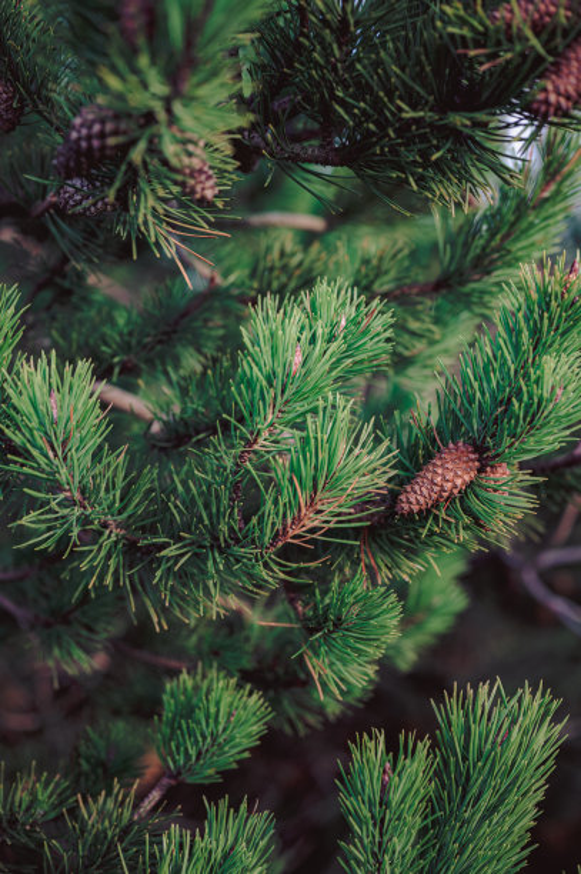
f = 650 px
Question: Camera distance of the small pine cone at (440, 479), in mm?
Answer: Maybe 324 millimetres.

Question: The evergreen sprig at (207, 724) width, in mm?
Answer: Best guess: 65 millimetres.

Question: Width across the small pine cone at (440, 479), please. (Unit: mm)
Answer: Maybe 20 millimetres.

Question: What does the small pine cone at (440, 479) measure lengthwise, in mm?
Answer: close to 50 millimetres

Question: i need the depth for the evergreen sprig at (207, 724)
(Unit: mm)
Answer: Somewhere near 402 millimetres.

